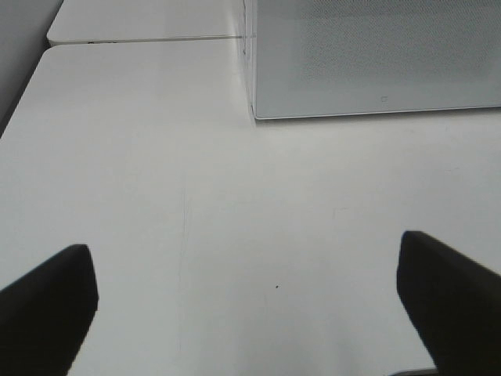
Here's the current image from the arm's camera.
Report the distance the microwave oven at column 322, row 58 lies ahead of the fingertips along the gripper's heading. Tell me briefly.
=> 380 mm along the approach axis.
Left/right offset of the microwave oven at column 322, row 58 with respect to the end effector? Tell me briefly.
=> About 94 mm right.
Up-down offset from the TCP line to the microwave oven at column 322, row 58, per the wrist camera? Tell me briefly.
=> That's 34 mm up, gripper frame.
